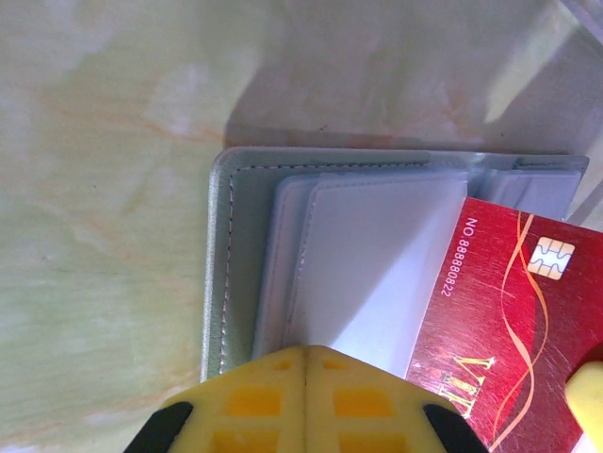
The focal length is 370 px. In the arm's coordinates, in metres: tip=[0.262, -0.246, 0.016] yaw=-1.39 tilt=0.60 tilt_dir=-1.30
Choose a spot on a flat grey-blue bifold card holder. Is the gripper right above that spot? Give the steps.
Flat grey-blue bifold card holder: at (219, 264)
Spot straight below the gripper: (305, 342)
Offset right in the image ≈ -0.019 m
Offset up in the image ≈ 0.028 m
Image right, in the arm's axes = (cos(yaw), sin(yaw)) = (cos(-1.39), sin(-1.39)) = (0.180, -0.984)
Image up, in the arm's axes = (-sin(yaw), cos(yaw)) = (0.984, 0.180)
Move = offset right · image right + offset up · image up = -0.019 · (0.180, -0.984) + 0.028 · (0.984, 0.180) = (0.024, 0.024) m
Target = tip + move = (0.262, -0.246) + (0.024, 0.024) = (0.286, -0.222) m
Distance to move = √(0.024² + 0.024²) = 0.034 m
Lined up (within 0.02 m)? 0.034 ≥ 0.02, so no
